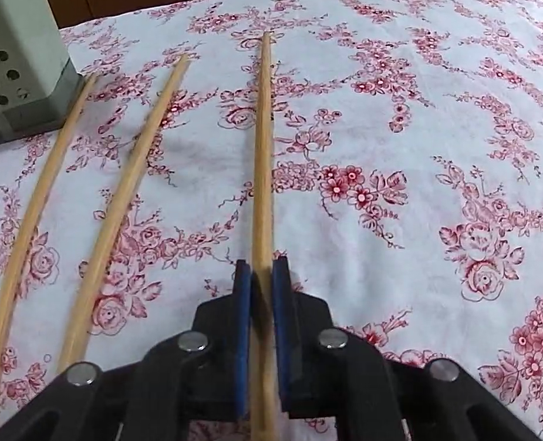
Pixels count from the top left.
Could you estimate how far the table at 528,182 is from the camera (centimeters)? 15.0 centimeters, roughly.
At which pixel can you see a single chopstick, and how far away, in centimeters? 263,152, 16.8 centimeters
